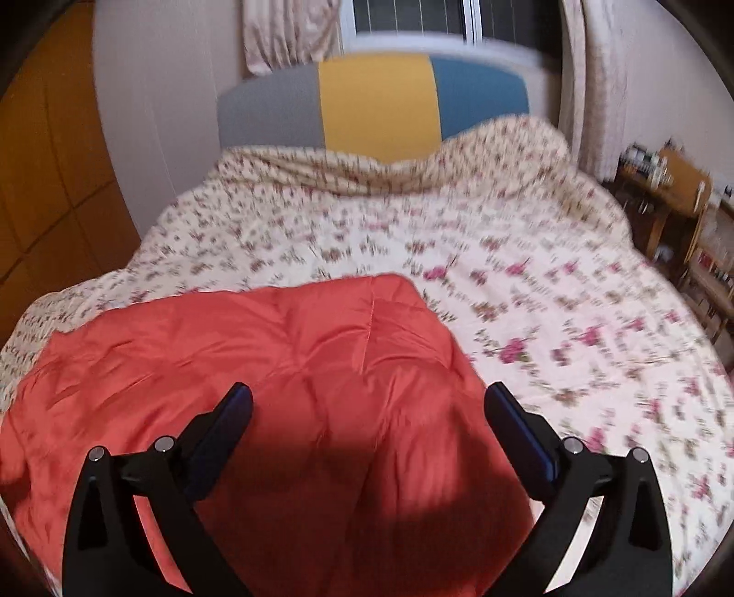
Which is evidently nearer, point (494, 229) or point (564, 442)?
point (564, 442)

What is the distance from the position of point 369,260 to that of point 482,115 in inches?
32.18

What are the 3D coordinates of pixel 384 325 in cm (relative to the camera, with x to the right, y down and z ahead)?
(1.1, 1.1, 17.4)

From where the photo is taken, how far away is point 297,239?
366mm

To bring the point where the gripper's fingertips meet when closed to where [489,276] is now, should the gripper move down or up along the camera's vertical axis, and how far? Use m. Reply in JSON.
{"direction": "up", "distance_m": 0.070}

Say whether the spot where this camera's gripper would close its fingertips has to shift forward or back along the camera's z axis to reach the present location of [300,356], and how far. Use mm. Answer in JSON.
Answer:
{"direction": "forward", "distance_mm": 30}

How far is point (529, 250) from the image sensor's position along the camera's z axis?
31.4 centimetres

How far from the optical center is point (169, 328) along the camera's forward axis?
0.520ft

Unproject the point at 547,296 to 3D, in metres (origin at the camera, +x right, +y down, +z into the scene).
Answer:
(0.192, -0.012, 0.254)

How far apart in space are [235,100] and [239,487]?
106.3cm

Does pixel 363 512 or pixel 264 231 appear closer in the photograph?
pixel 363 512

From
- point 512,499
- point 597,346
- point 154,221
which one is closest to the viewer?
point 512,499

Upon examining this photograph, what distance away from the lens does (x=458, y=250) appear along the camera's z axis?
31.5cm

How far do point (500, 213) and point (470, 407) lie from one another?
503 millimetres

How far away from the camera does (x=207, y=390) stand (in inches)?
5.12

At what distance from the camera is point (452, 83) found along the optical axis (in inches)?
26.71

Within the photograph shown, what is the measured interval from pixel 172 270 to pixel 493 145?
94.7cm

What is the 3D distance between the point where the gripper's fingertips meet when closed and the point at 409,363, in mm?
29

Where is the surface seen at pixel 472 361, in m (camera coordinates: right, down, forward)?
(0.084, 0.042, 0.212)

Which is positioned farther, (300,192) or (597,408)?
(300,192)

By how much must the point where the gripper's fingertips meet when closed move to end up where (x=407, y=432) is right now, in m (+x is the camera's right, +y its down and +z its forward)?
(0.017, 0.019, -0.012)

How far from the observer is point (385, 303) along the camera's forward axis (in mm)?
191

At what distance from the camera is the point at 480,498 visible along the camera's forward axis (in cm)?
8.9

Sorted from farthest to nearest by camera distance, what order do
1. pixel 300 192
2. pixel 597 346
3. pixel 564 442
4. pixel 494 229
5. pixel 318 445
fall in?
pixel 300 192 > pixel 494 229 > pixel 597 346 > pixel 318 445 > pixel 564 442

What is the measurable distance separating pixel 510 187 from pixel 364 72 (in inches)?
23.49

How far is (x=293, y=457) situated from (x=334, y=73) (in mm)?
991

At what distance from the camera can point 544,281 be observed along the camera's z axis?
0.888 feet
